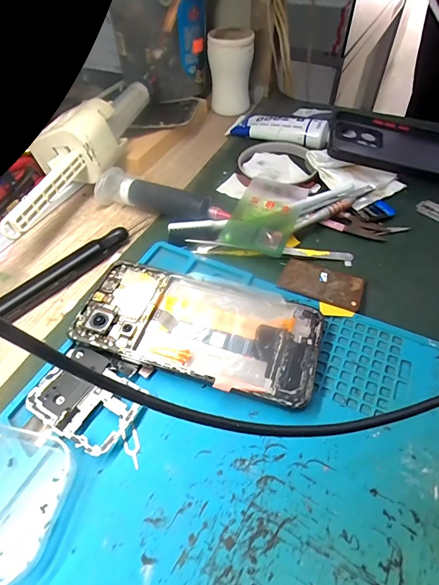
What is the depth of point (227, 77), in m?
0.411
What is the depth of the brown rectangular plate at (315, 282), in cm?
26.7
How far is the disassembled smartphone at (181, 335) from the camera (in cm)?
23.7
